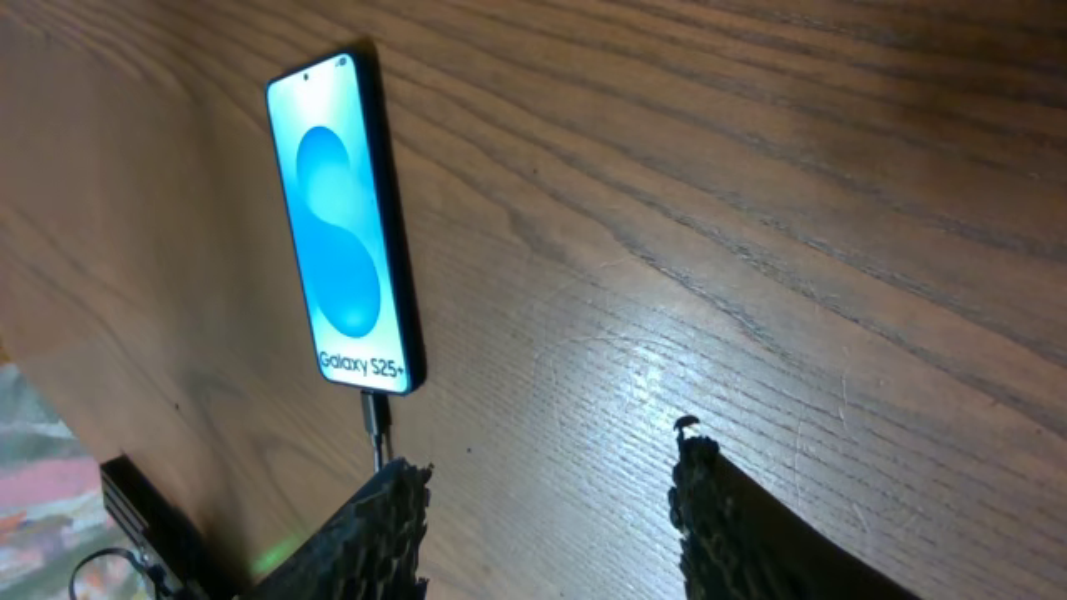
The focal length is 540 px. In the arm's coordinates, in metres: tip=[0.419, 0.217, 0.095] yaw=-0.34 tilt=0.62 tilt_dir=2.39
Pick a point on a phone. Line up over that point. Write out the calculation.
Phone: at (324, 99)
Spot straight below the gripper: (700, 352)
Gap right in the image: about -0.170 m
Gap up in the image: about 0.093 m
Image right, in the arm's axes = (cos(yaw), sin(yaw)) = (cos(-0.34), sin(-0.34)) = (0.943, -0.333)
Image up, in the arm's axes = (-sin(yaw), cos(yaw)) = (0.333, 0.943)
Move = gap right * image right + gap up * image up = -0.170 * (0.943, -0.333) + 0.093 * (0.333, 0.943) = (-0.129, 0.144) m
Goal = tip + move = (0.419, 0.217) + (-0.129, 0.144) = (0.290, 0.361) m
Distance to move = sqrt((-0.129)^2 + 0.144^2) = 0.193 m
Already lined up (within 0.02 m)? 0.193 >= 0.02, so no
